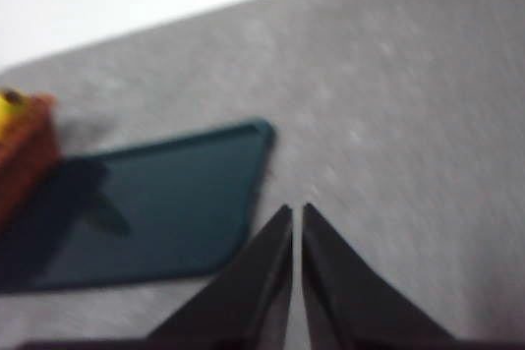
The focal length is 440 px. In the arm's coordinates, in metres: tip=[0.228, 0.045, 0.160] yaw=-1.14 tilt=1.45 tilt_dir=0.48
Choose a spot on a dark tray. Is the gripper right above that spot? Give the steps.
Dark tray: at (140, 217)
Where the gripper would land: below the image
Error right in the image ≈ -0.179 m
Error up in the image ≈ 0.185 m
Image right, in the arm's axes = (cos(yaw), sin(yaw)) = (cos(-1.14), sin(-1.14)) = (0.418, -0.909)
Image up, in the arm's axes = (-sin(yaw), cos(yaw)) = (0.909, 0.418)
Move = error right × image right + error up × image up = -0.179 × (0.418, -0.909) + 0.185 × (0.909, 0.418) = (0.093, 0.240) m
Target = tip + move = (0.228, 0.045) + (0.093, 0.240) = (0.321, 0.285) m
Distance to move = √(0.093² + 0.240²) = 0.257 m
Lined up (within 0.02 m)? 0.257 ≥ 0.02, so no
